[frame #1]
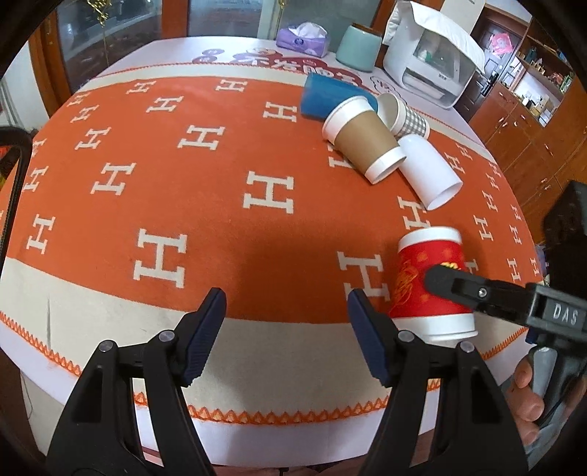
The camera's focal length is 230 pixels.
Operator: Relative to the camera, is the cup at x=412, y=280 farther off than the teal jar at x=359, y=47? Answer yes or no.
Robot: no
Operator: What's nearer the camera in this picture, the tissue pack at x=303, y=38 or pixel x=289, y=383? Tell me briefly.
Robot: Pixel x=289, y=383 is the nearer one.
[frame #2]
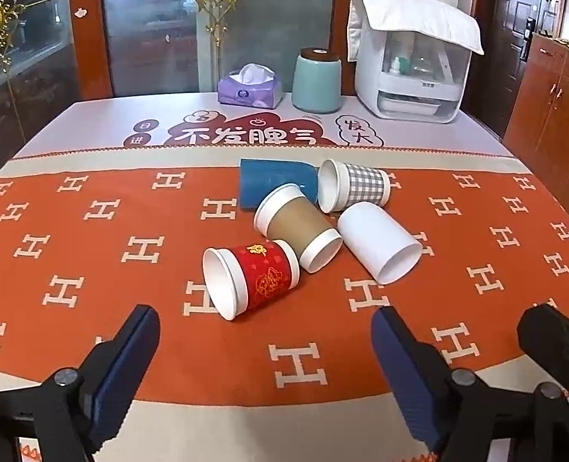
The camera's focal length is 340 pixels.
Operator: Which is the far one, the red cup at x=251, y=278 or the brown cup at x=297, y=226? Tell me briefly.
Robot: The brown cup sits farther back.
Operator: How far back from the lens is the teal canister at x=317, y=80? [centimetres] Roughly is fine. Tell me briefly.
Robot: 71 centimetres.
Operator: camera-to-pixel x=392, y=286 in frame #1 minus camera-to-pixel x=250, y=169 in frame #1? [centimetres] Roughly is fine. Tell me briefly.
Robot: -3 centimetres.
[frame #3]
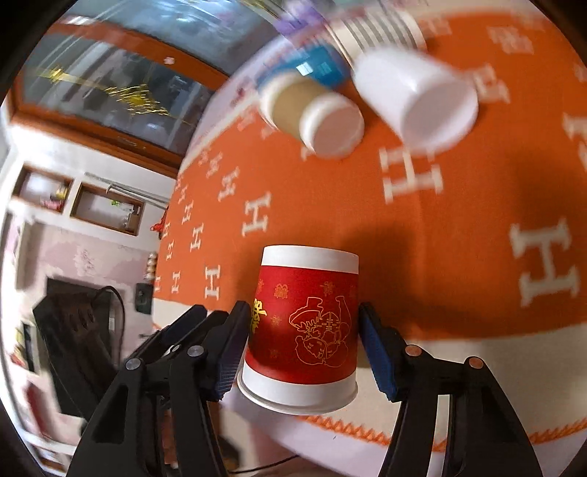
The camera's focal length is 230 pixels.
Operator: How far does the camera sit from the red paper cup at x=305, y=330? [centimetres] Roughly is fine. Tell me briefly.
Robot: Roughly 9 centimetres from the viewpoint.
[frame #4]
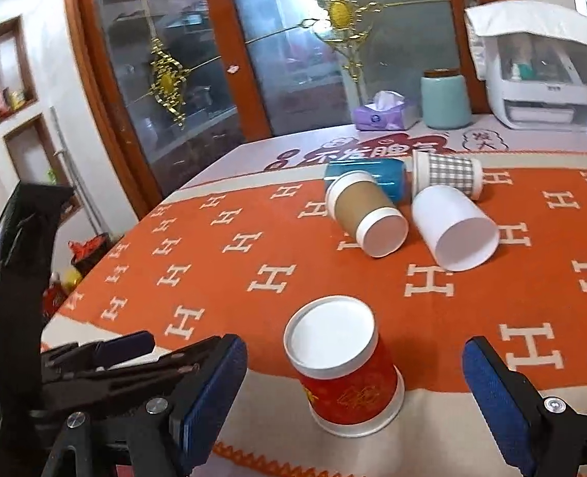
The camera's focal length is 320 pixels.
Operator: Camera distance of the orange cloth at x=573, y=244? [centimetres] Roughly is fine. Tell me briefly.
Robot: I'd say 25 centimetres.
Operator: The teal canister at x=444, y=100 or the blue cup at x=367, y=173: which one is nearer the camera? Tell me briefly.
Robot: It looks like the blue cup is nearer.
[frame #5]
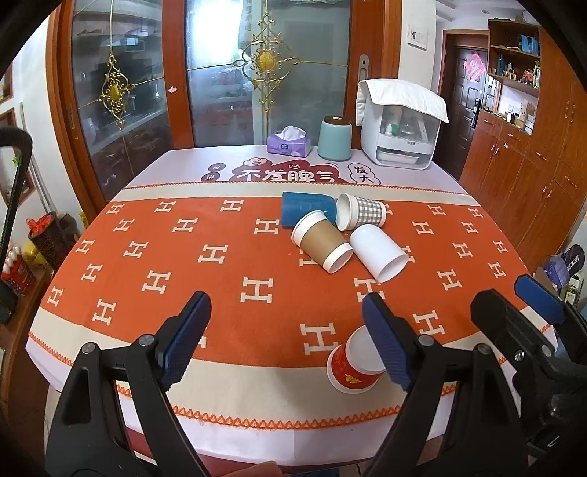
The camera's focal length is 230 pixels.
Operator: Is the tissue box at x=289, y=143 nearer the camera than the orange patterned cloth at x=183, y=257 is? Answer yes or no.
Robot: no
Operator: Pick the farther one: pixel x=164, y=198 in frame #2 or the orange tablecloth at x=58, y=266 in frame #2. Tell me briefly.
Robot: It would be pixel x=164, y=198 in frame #2.
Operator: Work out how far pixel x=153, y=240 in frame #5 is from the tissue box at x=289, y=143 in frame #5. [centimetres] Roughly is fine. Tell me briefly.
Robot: Close to 54 centimetres.
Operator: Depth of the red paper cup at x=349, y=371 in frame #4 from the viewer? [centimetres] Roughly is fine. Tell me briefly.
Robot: It's about 16 centimetres away.
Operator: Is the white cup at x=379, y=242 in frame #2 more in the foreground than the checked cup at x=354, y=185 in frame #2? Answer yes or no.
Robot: yes
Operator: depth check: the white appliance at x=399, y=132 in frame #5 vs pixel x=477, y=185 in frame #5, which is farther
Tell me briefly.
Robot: My answer is pixel x=477, y=185 in frame #5.
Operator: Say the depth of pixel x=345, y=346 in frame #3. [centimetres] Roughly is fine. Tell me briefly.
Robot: I'd say 10 centimetres.
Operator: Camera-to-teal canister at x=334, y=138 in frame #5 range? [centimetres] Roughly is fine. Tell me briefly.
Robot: Close to 70 centimetres.
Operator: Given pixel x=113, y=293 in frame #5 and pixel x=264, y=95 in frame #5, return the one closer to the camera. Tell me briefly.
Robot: Pixel x=113, y=293 in frame #5 is closest.
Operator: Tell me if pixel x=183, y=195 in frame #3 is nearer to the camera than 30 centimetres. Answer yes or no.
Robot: no
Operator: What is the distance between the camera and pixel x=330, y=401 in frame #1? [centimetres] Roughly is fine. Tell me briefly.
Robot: 14 centimetres or so.
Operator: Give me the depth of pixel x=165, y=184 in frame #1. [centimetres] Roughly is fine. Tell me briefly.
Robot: Depth: 20 centimetres.
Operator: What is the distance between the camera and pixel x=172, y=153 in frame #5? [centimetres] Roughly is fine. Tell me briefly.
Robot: The camera is 82 centimetres from pixel x=172, y=153 in frame #5.
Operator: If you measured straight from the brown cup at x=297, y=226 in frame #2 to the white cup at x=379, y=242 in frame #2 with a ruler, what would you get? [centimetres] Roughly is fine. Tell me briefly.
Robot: That's roughly 9 centimetres.
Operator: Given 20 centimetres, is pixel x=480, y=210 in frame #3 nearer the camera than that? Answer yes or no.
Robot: yes
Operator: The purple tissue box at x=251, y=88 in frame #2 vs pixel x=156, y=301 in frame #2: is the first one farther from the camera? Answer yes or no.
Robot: yes
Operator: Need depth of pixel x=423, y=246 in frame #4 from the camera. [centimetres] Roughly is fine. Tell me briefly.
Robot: Depth: 34 centimetres.
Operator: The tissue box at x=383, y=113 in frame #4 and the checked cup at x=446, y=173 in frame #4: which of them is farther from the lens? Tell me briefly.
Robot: I think the tissue box.
